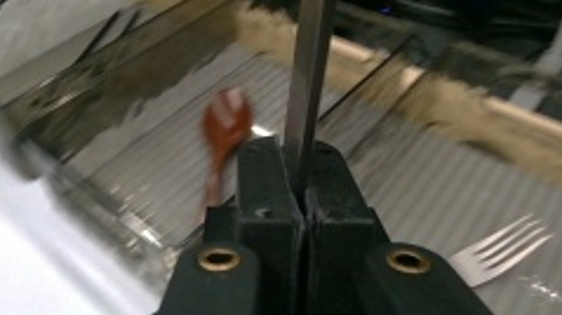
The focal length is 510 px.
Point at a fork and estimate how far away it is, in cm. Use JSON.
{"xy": [502, 250], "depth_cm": 33.1}
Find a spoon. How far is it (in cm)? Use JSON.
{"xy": [226, 121], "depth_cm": 41.2}
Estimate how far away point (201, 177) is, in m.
0.394
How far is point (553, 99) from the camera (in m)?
0.356
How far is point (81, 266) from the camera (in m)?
0.343
